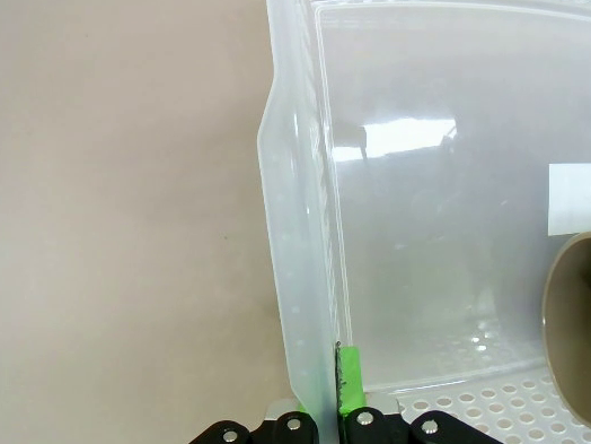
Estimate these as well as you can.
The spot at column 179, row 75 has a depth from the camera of 19.4 centimeters.
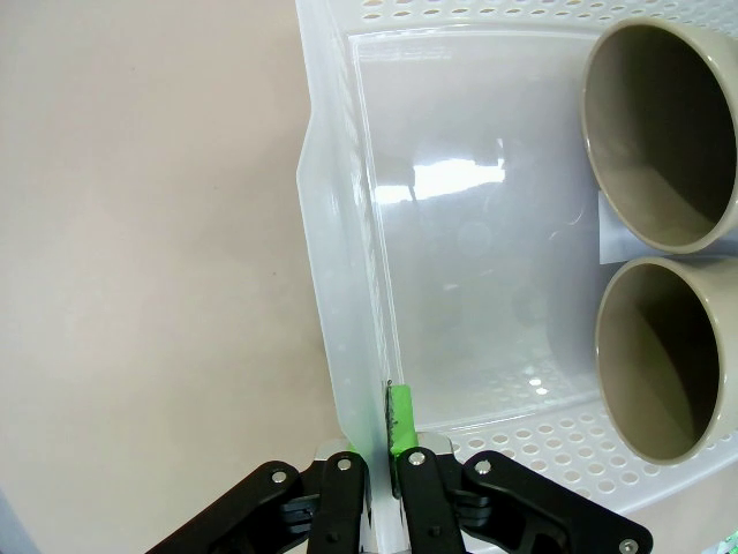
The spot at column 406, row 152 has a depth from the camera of 18.0 centimeters.
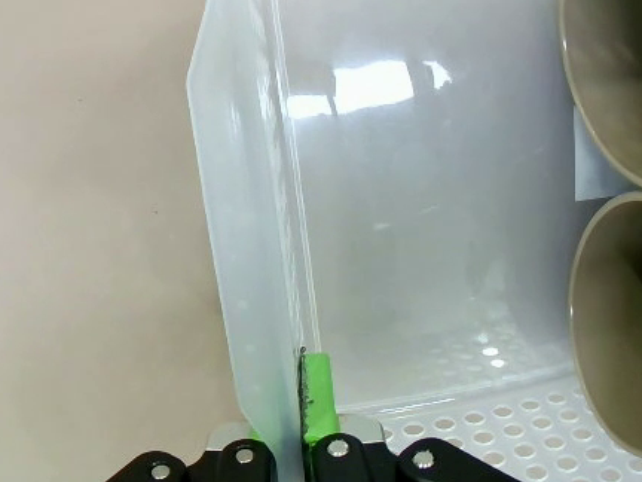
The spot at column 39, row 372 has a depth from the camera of 21.6 centimeters.
